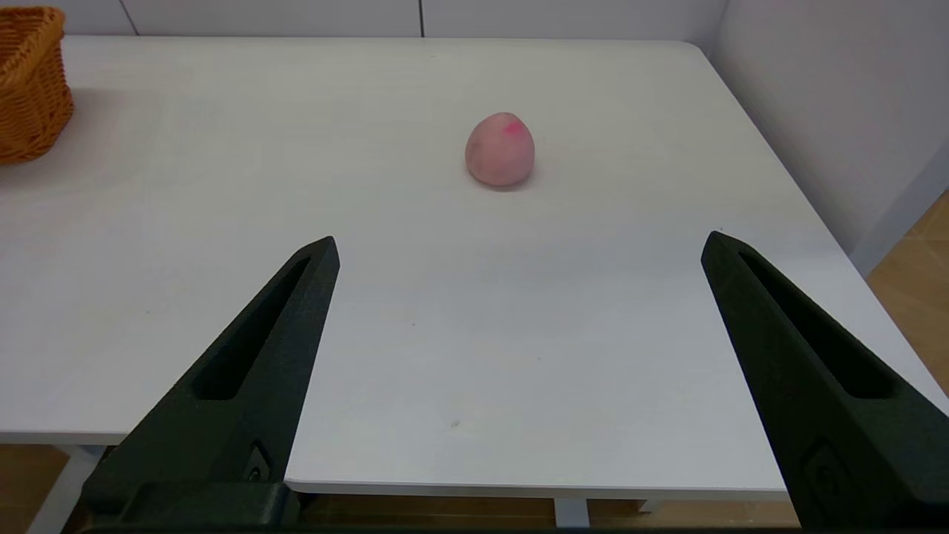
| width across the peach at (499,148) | 2.3 in. |
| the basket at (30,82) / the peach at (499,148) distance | 17.0 in. |
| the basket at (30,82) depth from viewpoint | 17.1 in. |
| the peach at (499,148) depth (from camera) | 15.3 in. |
